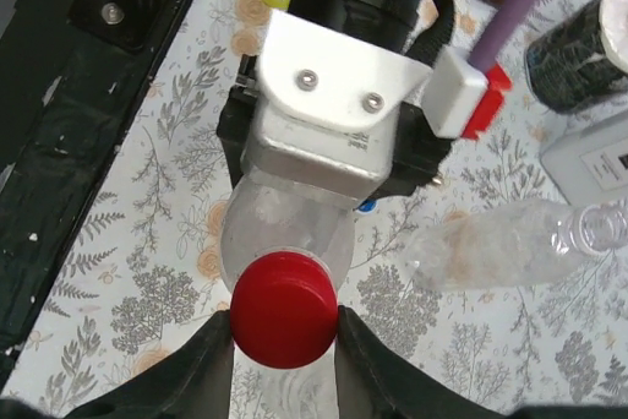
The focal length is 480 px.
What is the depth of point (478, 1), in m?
0.538
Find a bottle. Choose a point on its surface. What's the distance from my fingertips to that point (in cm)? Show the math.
Where the fingertips would meet: pixel (284, 319), depth ≈ 14.9 cm
Bottle: pixel (531, 240), depth ≈ 32.4 cm
Forward = object depth − fingertip depth = 32.4 − 14.9 = 17.5 cm
Right of the fingertips ≈ 16.5 cm
Down from the fingertips ≈ -3.1 cm
Distance = √(forward² + right² + down²) = √(17.5² + 16.5² + (-3.1)²) = 24.3 cm
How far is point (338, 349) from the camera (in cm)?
13.2
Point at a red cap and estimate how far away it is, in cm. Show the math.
Location: (284, 301)
Edge pixels: (284, 251), (284, 368)
Size in pixels = 368 − 251 = 117 px
Physical size ≈ 3.4 cm
Distance from the camera = focal length × physical size ÷ size in pixels = 480 × 3.4 ÷ 117 = 13.9 cm
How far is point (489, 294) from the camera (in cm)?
49.8
